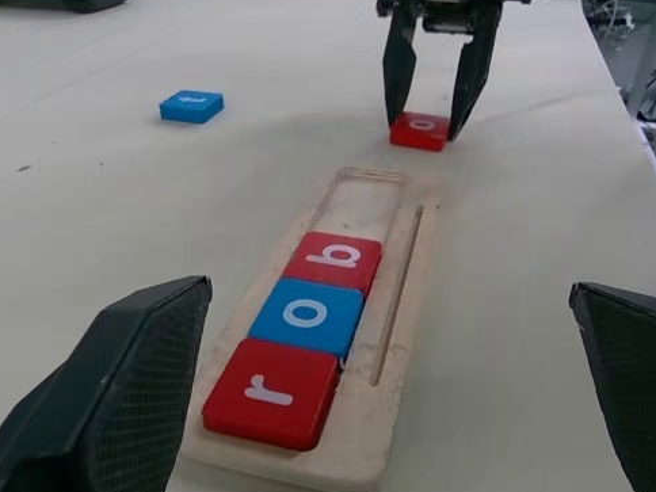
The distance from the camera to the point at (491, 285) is 22 centimetres.
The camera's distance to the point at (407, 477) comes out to 15 centimetres.
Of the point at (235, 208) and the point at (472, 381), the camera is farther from the point at (235, 208).
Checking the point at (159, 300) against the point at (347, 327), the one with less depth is the point at (159, 300).
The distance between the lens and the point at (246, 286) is 23 centimetres.
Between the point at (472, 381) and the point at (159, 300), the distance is 13 centimetres.
